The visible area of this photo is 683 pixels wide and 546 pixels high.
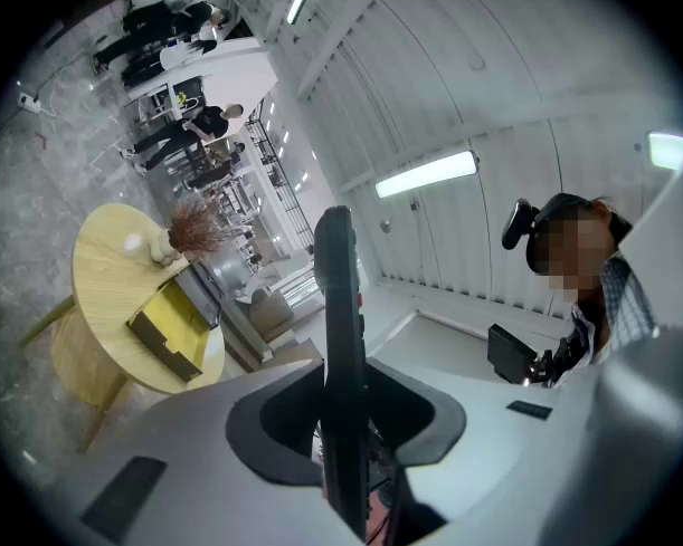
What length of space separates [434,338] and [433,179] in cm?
195.4

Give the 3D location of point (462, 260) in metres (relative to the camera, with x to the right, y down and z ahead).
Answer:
(1.457, -0.156, 1.787)

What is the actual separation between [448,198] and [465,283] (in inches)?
42.90

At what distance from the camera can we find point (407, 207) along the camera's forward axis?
2.060 m

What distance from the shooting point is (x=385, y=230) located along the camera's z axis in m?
2.083

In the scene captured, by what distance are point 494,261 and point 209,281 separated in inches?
91.72

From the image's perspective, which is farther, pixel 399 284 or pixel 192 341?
pixel 399 284

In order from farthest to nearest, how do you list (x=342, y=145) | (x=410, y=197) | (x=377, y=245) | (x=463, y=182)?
(x=377, y=245) > (x=342, y=145) > (x=410, y=197) > (x=463, y=182)

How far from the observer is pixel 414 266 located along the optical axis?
2518 mm

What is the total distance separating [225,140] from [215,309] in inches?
290.02

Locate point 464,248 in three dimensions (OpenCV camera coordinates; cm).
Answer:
(141.4, -29.2, 168.8)

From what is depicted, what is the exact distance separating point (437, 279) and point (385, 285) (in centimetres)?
105.2

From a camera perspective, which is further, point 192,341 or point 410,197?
point 410,197

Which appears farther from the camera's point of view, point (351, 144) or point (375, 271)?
point (375, 271)

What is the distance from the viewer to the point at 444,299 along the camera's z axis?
6.882ft

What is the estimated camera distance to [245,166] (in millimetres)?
5591

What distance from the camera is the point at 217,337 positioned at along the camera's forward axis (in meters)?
0.550

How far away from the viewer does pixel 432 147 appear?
1.300 m

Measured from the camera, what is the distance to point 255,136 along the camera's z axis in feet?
17.992

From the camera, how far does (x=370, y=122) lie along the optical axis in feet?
5.702

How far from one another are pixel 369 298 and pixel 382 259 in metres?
0.776

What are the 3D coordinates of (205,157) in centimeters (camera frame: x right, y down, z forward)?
(-278.3, -236.2, 253.6)

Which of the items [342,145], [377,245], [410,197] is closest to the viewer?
[410,197]
